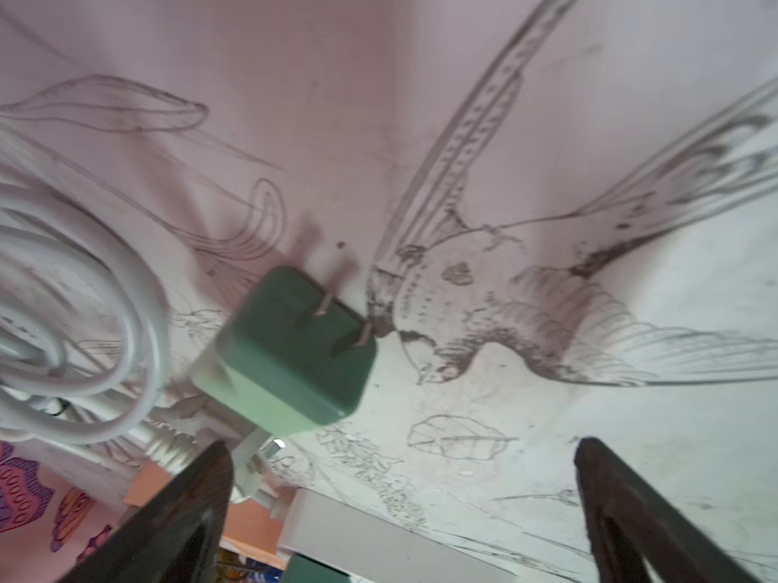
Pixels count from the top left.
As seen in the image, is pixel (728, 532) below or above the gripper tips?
Pixel (728, 532) appears below the gripper tips in the image.
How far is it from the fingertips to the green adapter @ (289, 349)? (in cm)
Measured at the fingertips, my distance to the green adapter @ (289, 349) is 4.1 centimeters.
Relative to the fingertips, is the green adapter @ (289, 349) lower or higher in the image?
In the image, the green adapter @ (289, 349) appears higher than the fingertips.
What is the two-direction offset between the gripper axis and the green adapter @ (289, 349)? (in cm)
Aligning the claw with the green adapter @ (289, 349) in the end effector's frame takes 3.1 centimeters to the left and 2.1 centimeters up.
